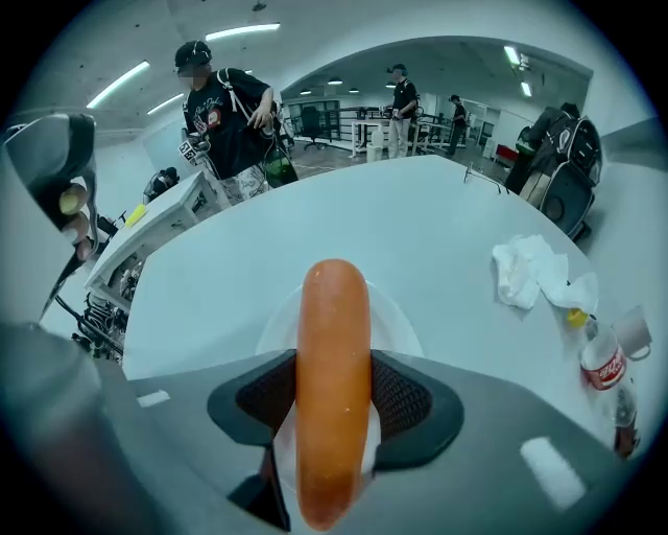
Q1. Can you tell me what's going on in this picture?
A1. A gripper holds a sausage over a white plate on a table, while several people stand in a large workshop-like room in the background.

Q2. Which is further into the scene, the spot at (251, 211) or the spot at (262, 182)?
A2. The spot at (262, 182).

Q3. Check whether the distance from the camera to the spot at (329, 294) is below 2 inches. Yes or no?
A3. No.

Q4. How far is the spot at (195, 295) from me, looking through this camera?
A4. Around 6.6 inches.

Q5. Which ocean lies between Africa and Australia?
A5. The Indian Ocean

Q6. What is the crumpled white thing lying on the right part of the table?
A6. Crumpled tissue or paper towel

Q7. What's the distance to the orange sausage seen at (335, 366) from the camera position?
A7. Around 3.3 inches.

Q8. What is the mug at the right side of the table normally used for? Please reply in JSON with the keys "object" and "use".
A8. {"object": "mug", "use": "holding drinks such as coffee or tea"}

